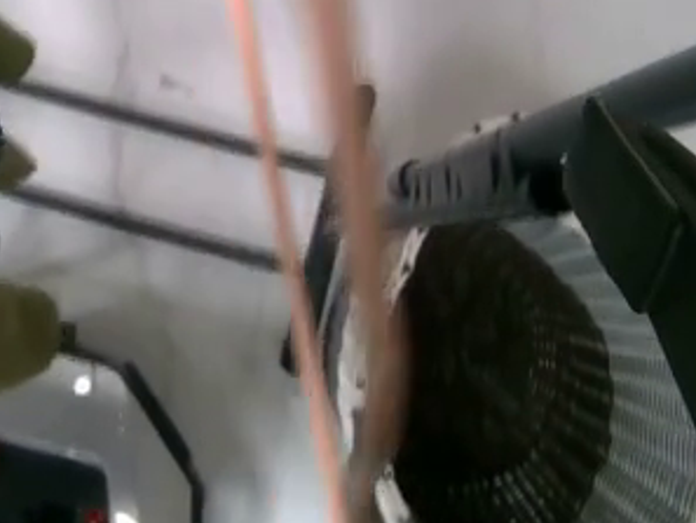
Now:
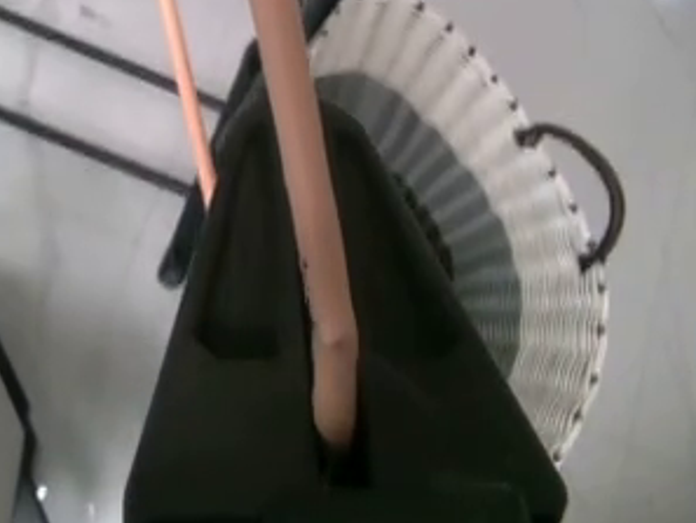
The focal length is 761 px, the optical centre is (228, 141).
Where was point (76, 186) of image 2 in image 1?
[182, 276]
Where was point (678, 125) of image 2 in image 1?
out of view
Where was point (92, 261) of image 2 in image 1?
[210, 354]
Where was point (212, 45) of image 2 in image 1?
[307, 98]
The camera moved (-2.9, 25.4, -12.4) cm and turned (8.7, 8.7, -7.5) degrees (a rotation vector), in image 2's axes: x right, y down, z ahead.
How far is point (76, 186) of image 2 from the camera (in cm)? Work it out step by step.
Match in image 1: (182, 276)
Lens distortion: small
With the camera's turn undone = (182, 276) rotated by (-8.7, -8.7, 7.5) degrees = (33, 388)
Parallax in y = 388 - 186 = 202 px
Pixels from centre = 388 - 141 = 247 px
Depth = (focal length * move down - pixels from centre * move ahead) / parallax = (761 * 25.4 - 247 * (-12.4)) / 202 = (19329.4 - (-3062.8)) / 202 = 22392.2 / 202 = 110.9 cm
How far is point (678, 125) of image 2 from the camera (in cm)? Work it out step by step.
Match in image 1: out of view, so can't triangulate
Estimated depth ≈ 130.9 cm
